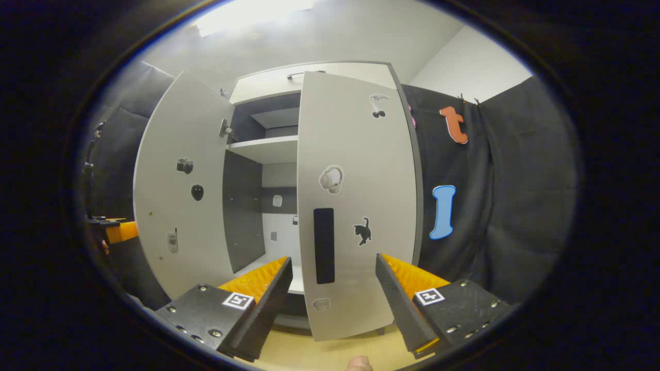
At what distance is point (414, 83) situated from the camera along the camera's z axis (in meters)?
1.562

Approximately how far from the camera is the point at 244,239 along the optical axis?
49.1 centimetres

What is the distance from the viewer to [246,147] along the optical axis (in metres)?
0.415

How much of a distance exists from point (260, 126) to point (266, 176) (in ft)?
0.794

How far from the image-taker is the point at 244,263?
1.511 feet

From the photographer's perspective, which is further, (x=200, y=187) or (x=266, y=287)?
(x=200, y=187)

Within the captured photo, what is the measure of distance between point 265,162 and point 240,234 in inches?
13.07

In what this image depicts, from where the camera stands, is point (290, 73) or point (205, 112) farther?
point (290, 73)

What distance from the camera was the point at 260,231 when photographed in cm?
62.1

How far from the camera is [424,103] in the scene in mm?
733

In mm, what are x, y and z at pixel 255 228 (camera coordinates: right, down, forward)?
(-293, 175, 580)

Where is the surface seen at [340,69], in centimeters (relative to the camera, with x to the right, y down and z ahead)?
(2.9, -42.2, 38.5)

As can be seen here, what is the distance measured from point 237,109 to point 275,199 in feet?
1.366

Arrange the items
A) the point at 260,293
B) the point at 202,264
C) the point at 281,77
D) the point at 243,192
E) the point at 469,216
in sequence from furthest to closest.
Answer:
the point at 469,216 → the point at 243,192 → the point at 281,77 → the point at 202,264 → the point at 260,293

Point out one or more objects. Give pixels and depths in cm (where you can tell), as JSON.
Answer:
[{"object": "headphone sticker", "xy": [331, 179]}, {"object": "cabinet shelf", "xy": [265, 147], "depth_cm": 43.4}, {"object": "cat sticker", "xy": [362, 231]}]

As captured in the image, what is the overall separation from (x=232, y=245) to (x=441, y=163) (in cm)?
100.4

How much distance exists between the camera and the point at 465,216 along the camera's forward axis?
2.348 ft

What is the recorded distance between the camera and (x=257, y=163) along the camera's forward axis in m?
0.604
